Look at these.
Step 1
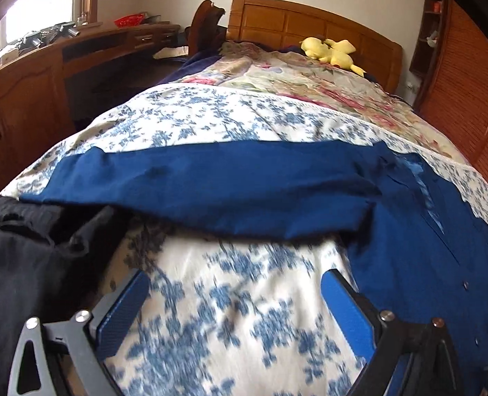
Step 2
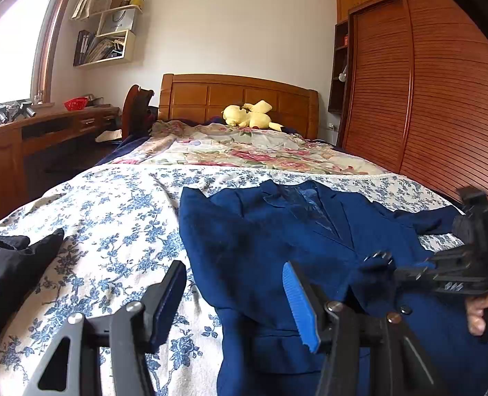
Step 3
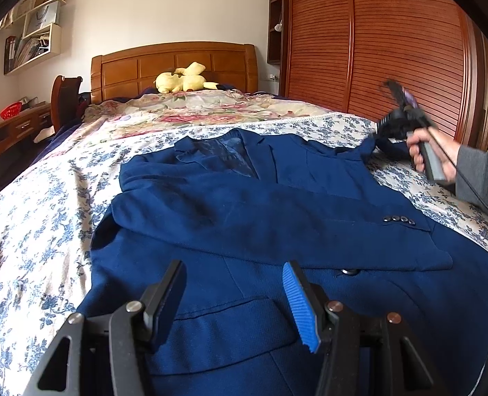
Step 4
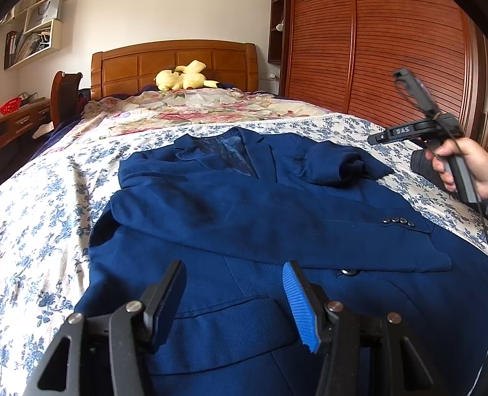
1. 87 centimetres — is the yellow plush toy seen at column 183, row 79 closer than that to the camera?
no
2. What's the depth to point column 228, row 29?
152.6 centimetres, roughly.
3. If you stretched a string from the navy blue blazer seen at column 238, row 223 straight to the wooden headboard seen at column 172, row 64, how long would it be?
~178.0 centimetres
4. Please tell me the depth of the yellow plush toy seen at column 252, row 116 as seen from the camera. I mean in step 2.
Its depth is about 164.2 centimetres.
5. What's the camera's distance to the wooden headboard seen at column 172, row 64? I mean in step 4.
The camera is 145.0 centimetres from the wooden headboard seen at column 172, row 64.
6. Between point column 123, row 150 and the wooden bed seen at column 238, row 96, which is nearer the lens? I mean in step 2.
That would be point column 123, row 150.
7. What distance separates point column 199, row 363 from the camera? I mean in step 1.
Roughly 11.4 centimetres from the viewpoint.
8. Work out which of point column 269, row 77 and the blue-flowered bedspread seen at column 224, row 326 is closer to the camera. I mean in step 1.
Closer: the blue-flowered bedspread seen at column 224, row 326
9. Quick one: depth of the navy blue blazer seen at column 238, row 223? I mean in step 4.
Around 23.5 centimetres.
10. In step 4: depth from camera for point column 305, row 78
I'd estimate 135.6 centimetres.
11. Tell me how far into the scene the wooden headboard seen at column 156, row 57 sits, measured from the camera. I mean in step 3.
Close to 138.4 centimetres.
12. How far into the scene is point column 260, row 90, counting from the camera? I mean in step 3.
194.6 centimetres, roughly.
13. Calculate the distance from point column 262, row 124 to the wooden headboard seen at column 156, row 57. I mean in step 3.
Somewhere around 138.5 centimetres.
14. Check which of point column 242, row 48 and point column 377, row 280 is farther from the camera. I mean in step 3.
Point column 242, row 48 sits farther back.
